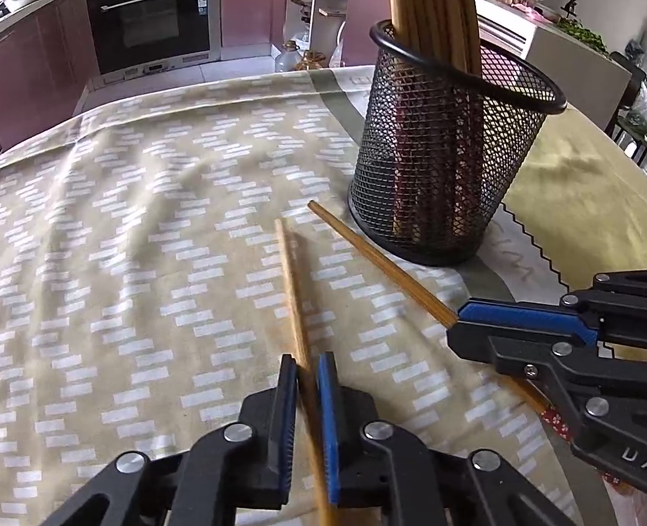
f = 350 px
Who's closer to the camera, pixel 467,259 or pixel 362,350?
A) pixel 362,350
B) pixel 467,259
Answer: A
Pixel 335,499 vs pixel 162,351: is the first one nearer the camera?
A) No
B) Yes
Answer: B
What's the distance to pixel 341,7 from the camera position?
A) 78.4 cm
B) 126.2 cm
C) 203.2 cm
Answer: B
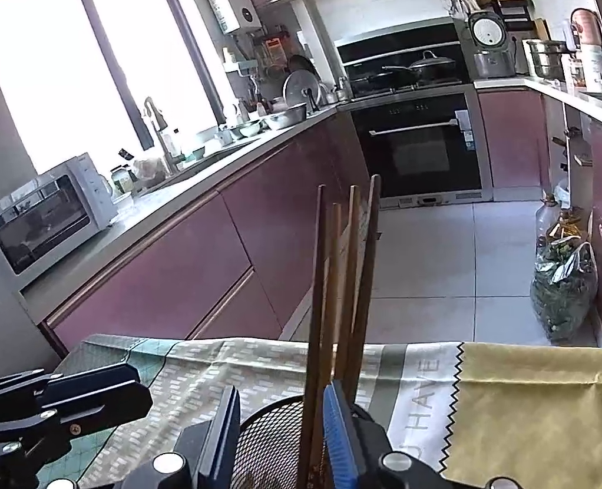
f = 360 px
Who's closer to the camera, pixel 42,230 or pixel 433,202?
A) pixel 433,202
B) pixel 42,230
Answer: B
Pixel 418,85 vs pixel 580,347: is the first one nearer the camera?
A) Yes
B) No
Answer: B
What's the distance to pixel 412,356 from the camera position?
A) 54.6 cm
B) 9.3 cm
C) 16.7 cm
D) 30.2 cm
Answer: D
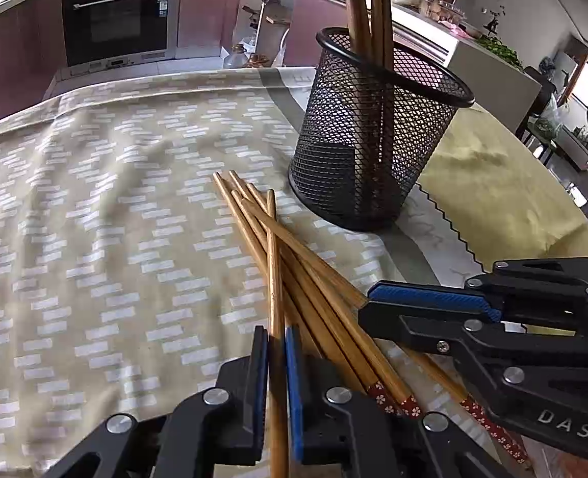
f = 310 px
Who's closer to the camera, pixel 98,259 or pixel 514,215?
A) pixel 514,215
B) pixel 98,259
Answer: B
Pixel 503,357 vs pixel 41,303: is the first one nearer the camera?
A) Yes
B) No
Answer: A
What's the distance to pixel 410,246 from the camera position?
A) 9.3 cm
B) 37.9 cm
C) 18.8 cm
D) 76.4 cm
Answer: C
